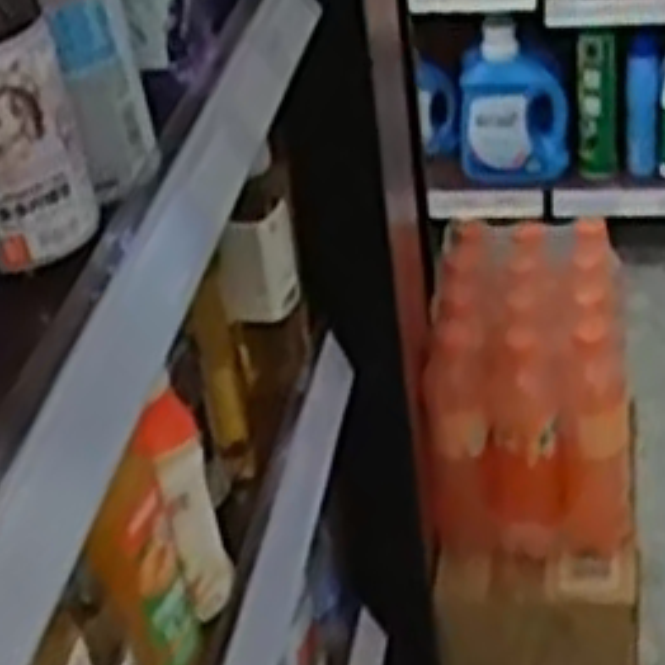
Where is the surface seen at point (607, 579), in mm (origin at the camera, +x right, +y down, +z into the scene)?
(270, 243, 1460)

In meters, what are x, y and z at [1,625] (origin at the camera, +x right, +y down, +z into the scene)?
(-0.111, 0.099, 0.522)

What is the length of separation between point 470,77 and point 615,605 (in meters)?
1.481

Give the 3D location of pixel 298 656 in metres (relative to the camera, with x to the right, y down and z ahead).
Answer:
(-0.027, 0.262, 1.226)

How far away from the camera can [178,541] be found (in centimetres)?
88.6

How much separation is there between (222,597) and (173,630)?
0.078m

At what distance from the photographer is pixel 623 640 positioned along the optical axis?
147.4 centimetres

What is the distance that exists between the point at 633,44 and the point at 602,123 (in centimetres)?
17.6

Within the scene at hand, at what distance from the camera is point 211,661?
0.932 m

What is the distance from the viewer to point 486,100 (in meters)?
2.737

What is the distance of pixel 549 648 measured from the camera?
1.502m

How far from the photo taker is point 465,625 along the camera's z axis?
147.8 centimetres

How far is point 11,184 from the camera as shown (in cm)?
65.6

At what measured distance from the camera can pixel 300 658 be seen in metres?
1.229

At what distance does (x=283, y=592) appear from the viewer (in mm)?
1186
